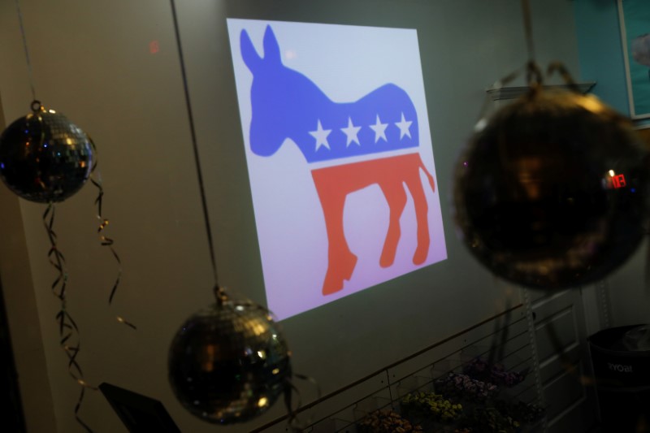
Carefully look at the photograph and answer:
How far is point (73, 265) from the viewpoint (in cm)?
209

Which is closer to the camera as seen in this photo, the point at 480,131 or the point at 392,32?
the point at 480,131

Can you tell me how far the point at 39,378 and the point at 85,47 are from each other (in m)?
1.15

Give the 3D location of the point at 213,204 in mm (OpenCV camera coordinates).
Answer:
(-464, -51, 2520)

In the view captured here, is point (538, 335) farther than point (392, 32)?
Yes

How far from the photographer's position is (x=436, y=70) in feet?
11.6

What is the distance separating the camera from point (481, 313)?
3730 mm

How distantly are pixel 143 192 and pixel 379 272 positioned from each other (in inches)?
52.7

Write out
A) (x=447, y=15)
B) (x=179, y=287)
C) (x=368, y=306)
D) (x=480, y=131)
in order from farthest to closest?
(x=447, y=15), (x=368, y=306), (x=179, y=287), (x=480, y=131)

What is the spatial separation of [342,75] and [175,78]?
94 centimetres

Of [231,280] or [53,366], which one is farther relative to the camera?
[231,280]

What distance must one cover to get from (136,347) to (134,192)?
0.57 metres

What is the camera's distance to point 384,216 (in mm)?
3186

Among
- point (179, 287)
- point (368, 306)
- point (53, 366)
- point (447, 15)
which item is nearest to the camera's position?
point (53, 366)

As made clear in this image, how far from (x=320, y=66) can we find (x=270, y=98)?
0.38 metres

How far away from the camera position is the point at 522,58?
421 centimetres

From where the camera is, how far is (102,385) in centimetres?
176

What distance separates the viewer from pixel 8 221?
1968 millimetres

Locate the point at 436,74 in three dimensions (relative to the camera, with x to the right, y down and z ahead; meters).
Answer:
(0.65, -0.83, 3.54)

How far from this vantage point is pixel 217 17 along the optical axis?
2570 mm

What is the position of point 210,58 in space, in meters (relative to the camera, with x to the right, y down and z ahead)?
(-0.48, -0.66, 2.54)

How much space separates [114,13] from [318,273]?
4.60 ft

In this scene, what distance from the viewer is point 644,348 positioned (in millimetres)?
3732
